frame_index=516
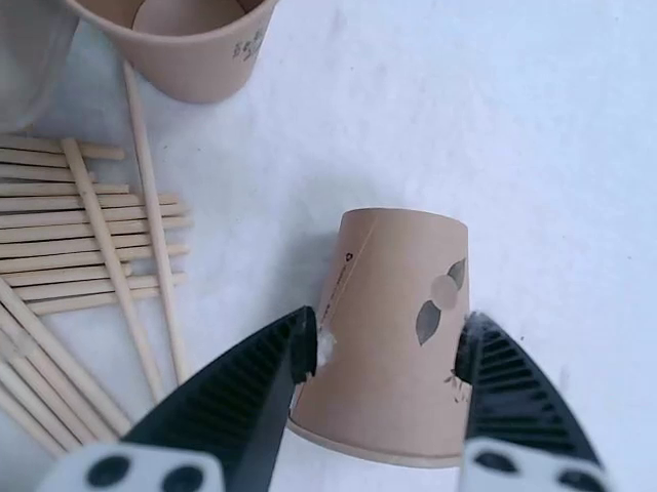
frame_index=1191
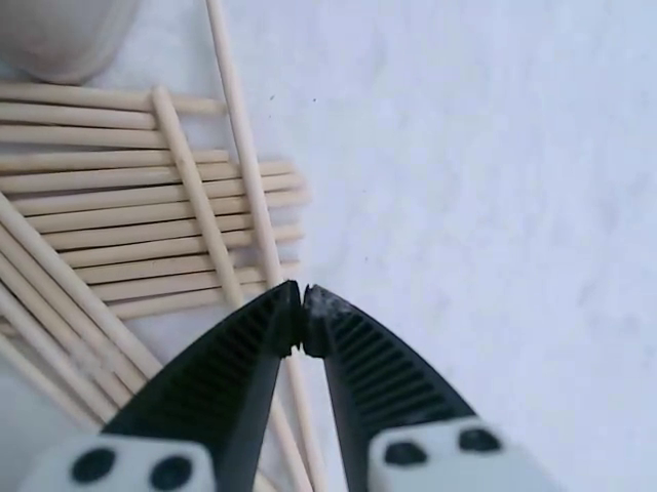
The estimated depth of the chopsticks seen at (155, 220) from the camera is 15.1 cm.
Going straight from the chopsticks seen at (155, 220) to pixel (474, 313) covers 11.5 cm.
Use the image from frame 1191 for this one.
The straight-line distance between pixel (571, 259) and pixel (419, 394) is 10.9 cm.
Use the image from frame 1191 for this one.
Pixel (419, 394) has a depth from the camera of 9.2 cm.
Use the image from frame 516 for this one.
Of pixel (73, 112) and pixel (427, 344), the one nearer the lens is pixel (427, 344).
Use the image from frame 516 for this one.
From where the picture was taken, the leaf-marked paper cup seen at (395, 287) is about 15.3 cm away.
